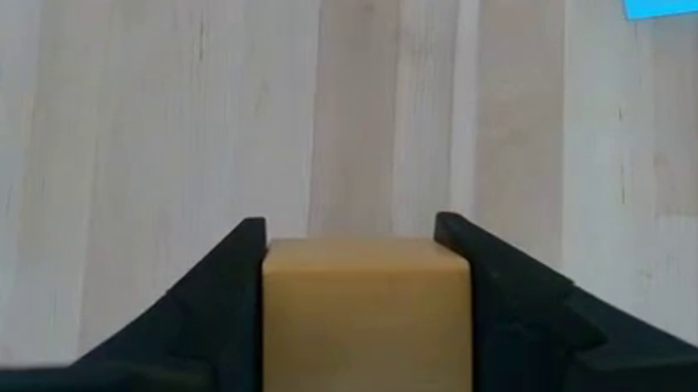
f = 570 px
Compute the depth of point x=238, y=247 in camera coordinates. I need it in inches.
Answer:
Its depth is about 3.6 inches.
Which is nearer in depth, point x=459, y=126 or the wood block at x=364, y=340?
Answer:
Should be the wood block at x=364, y=340.
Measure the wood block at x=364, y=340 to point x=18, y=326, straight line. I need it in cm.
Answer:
Roughly 34.8 centimetres in a straight line.
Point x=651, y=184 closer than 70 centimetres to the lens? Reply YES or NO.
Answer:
YES.
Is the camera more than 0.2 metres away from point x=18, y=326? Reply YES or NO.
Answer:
YES.
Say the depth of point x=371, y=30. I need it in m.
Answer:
Roughly 0.339 metres from the viewpoint.
